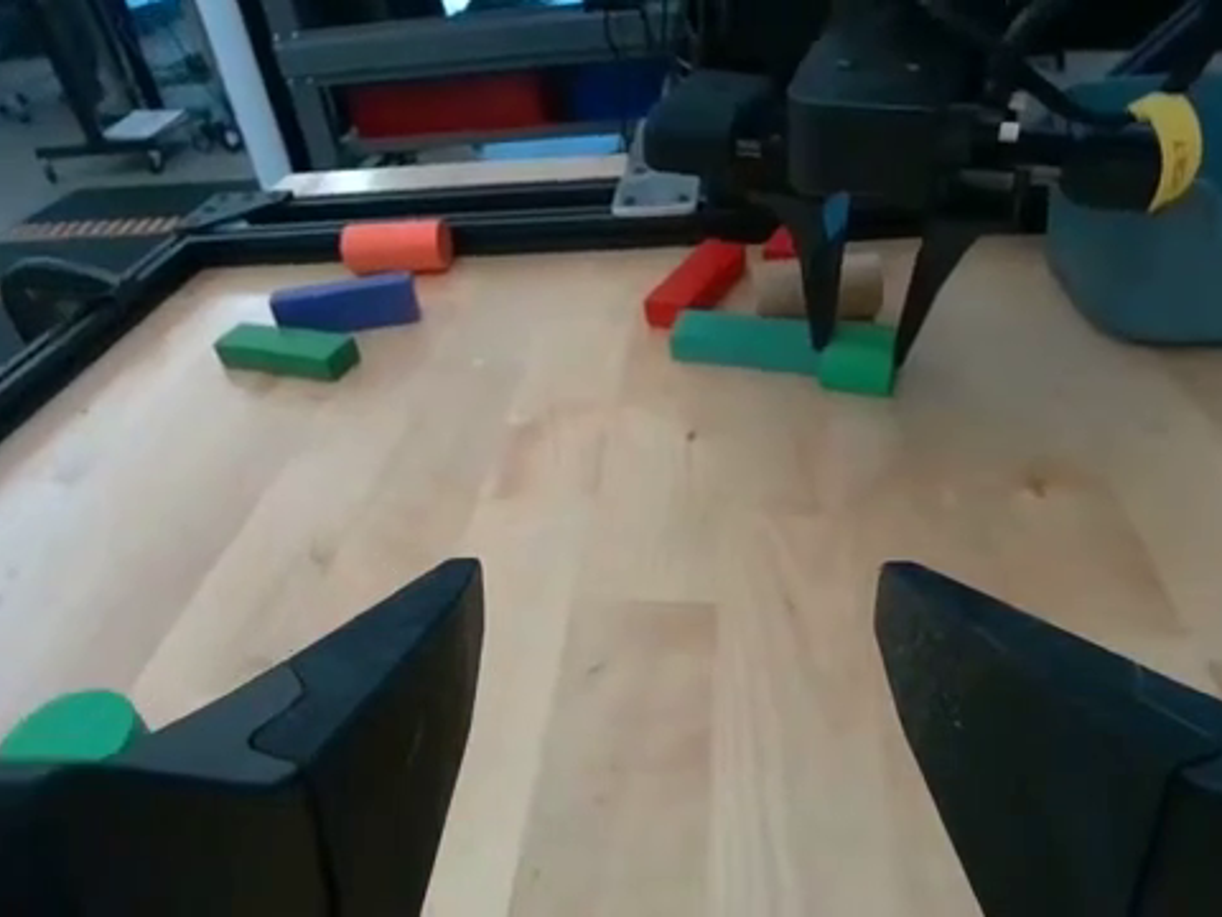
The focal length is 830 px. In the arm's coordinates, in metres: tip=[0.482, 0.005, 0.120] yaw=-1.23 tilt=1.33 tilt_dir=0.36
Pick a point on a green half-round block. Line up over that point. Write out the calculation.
Green half-round block: pixel (85, 724)
Going straight down, the gripper lands: below the image
Error right in the image ≈ -0.133 m
Error up in the image ≈ 0.039 m
Image right, in the arm's axes = (cos(yaw), sin(yaw)) = (cos(-1.23), sin(-1.23)) = (0.334, -0.942)
Image up, in the arm's axes = (-sin(yaw), cos(yaw)) = (0.942, 0.334)
Move = error right * image right + error up * image up = -0.133 * (0.334, -0.942) + 0.039 * (0.942, 0.334) = (-0.008, 0.138) m
New position = tip + move = (0.482, 0.005) + (-0.008, 0.138) = (0.474, 0.143) m
Length of the move = sqrt((-0.008)^2 + 0.138^2) = 0.138 m
Lined up before moving (within 0.02 m)? 0.138 >= 0.02, so no
